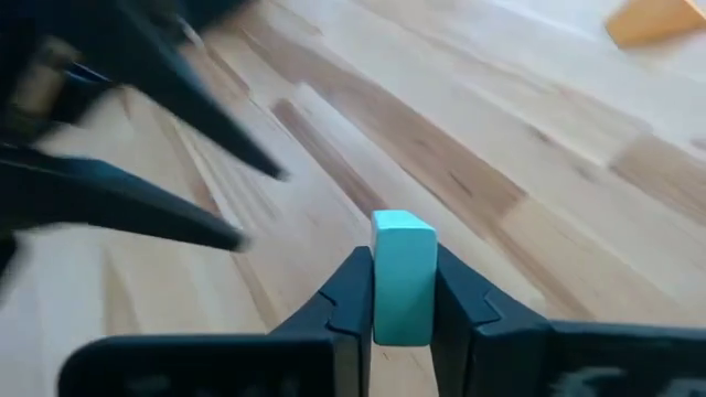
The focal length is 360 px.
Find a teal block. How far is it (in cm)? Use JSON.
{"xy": [403, 275], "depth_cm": 8.5}
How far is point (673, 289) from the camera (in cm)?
18.3
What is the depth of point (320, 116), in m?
0.323
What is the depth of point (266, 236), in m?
0.272
